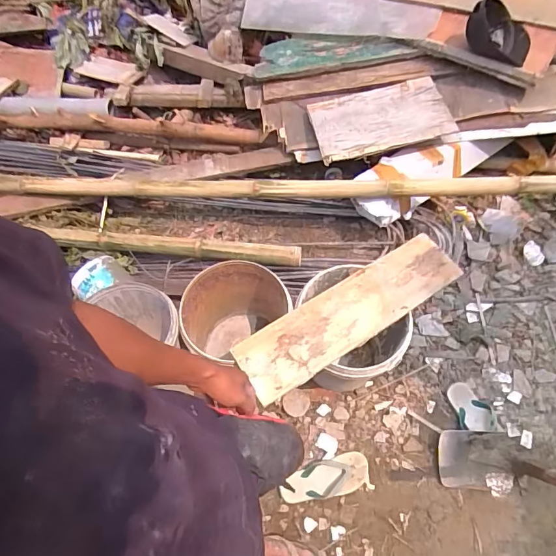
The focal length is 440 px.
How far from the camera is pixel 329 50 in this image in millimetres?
1732

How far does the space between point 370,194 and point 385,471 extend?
0.875 meters

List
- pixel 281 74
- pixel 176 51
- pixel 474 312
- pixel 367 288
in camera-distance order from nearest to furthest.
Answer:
pixel 367 288 → pixel 474 312 → pixel 281 74 → pixel 176 51

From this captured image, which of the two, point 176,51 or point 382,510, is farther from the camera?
point 176,51

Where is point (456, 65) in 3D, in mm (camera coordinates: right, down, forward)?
(653, -780, 1597)

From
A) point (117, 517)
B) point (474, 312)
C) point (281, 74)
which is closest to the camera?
point (117, 517)

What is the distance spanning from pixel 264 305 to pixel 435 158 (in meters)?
0.812

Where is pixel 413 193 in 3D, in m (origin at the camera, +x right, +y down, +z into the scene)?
(0.451, -0.280, 1.445)

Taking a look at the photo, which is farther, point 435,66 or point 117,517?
point 435,66

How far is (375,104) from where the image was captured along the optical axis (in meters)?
1.629

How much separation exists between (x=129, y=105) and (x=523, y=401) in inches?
74.92

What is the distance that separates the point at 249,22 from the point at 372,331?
145.1cm

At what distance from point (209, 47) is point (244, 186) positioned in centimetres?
80.9

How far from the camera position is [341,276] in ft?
4.054

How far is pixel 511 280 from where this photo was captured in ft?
5.110

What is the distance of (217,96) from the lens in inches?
76.11

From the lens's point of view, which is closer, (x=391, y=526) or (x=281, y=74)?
(x=391, y=526)

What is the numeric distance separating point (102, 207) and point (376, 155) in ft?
3.551

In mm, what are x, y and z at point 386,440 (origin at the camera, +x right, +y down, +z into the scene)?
(332, 498, 1335)

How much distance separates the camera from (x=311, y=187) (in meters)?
1.504

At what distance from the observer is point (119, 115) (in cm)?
188.1

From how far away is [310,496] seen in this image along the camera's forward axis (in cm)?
125.4

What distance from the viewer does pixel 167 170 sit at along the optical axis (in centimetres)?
174.9
